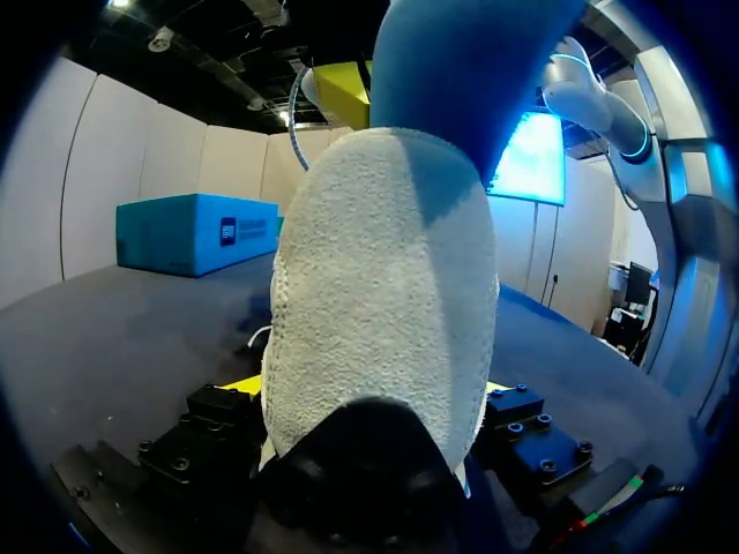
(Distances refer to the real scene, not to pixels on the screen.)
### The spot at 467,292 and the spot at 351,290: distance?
They're about 2.7 cm apart.

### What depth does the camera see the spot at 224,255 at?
Roughly 42.0 cm.

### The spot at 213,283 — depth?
About 32.7 cm from the camera.

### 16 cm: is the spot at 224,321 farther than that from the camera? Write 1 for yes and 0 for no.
1

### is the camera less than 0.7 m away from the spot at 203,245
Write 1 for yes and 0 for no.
1

